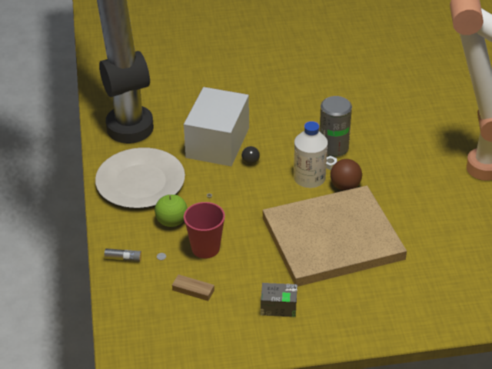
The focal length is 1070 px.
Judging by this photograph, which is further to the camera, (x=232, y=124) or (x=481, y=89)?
(x=232, y=124)

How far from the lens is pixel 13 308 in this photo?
2977mm

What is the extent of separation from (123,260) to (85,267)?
1.04m

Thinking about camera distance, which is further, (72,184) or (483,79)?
(72,184)

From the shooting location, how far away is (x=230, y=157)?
7.452 ft

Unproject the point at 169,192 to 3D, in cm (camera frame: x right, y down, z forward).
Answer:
(-15.8, 1.7, 221.1)

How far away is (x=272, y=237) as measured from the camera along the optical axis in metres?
2.12

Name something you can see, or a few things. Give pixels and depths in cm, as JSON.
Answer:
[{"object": "battery", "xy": [122, 254], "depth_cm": 207.3}, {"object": "bottle", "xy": [310, 157], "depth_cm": 218.0}]

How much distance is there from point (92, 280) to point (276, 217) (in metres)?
0.39

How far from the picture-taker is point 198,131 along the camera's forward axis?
2248 mm

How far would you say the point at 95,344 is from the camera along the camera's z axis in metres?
1.93

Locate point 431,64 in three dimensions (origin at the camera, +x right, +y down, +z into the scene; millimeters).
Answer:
(444, -286, 2554)

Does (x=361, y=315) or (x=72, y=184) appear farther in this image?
(x=72, y=184)

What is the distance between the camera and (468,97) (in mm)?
2460

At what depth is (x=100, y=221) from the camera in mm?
2168

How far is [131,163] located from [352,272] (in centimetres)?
55.0

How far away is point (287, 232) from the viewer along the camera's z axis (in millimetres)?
2104

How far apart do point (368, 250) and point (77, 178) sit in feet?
5.00
